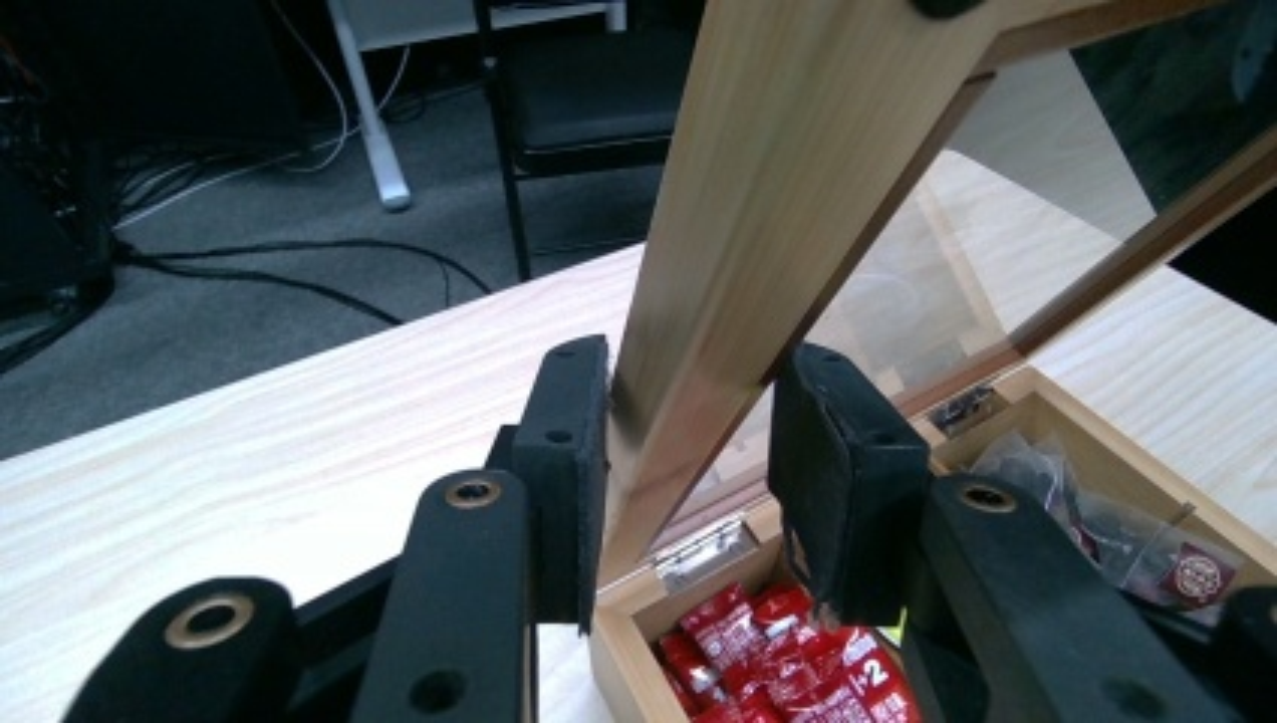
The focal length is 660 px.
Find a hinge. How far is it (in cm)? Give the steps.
Location: (721, 546)
Opposite edges: (660, 580), (749, 530)
Apparent size = sqrt((749 - 660)**2 + (580 - 530)**2) = 102 px
Actual size ~ 3.8 cm
Distance = focal length * actual size / apparent size = 660 * 3.8 / 102 = 24.6 cm
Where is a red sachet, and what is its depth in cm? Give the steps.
Location: (715, 625)
Opposite edges: (702, 647), (752, 613)
Apparent size = sqrt((752 - 702)**2 + (647 - 613)**2) = 60 px
Actual size ~ 2.2 cm
Distance = focal length * actual size / apparent size = 660 * 2.2 / 60 = 24.2 cm
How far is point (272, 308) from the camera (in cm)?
138.6
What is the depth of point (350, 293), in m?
1.424
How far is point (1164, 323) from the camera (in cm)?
42.4
